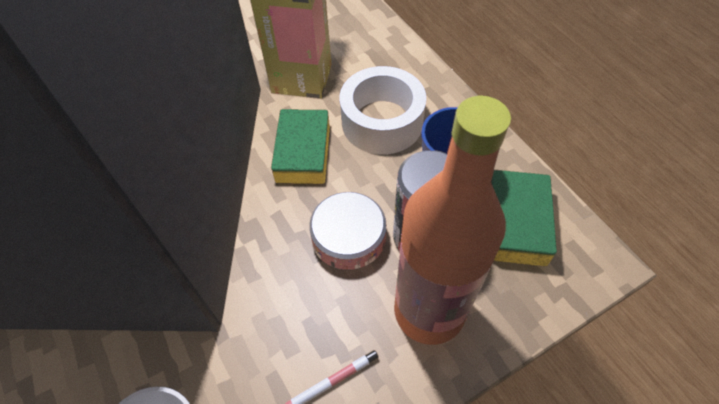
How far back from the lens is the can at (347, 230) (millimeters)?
551
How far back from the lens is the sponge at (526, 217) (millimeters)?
558
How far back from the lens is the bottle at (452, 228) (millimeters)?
344
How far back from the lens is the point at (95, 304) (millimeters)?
468
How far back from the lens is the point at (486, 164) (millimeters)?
301
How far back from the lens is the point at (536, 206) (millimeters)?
565
